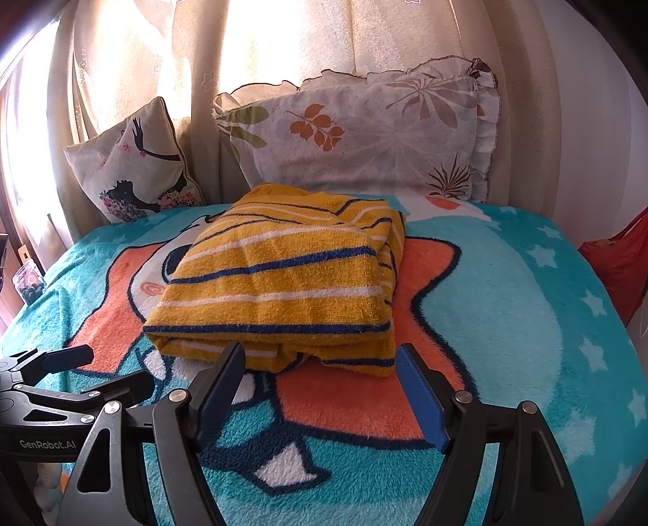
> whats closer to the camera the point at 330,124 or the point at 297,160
the point at 330,124
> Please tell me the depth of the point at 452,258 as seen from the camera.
256 mm
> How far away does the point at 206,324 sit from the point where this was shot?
155 mm
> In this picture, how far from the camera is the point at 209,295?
167 mm
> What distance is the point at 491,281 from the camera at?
220 mm
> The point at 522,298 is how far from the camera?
196 mm
